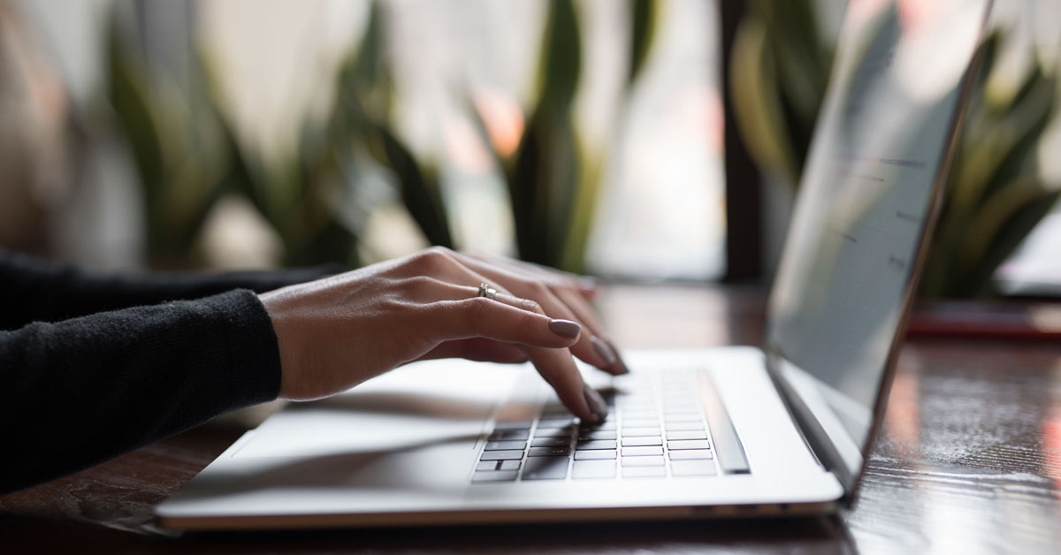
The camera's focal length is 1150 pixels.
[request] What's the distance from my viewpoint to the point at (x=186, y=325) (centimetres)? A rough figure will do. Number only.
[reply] 43
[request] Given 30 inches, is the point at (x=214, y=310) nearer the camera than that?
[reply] yes
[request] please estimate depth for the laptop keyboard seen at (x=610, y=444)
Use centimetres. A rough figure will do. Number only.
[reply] 43
